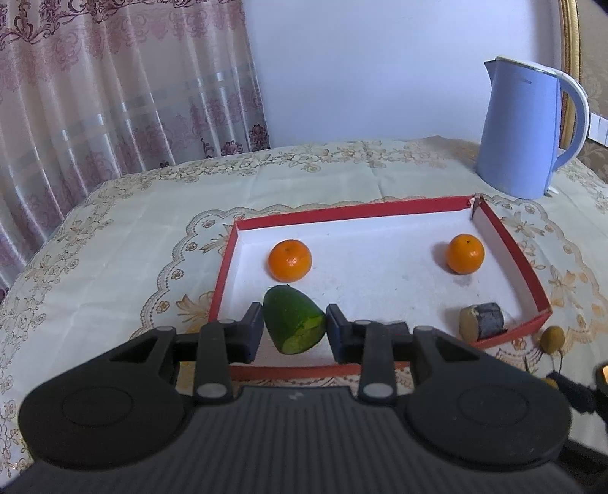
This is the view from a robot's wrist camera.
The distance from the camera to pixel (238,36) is 99 centimeters.
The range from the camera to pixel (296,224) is 34 centimeters.
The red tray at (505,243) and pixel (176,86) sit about 104 centimeters from each other.
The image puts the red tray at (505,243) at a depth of 26 centimeters.
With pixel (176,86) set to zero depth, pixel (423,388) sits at -77 centimeters.
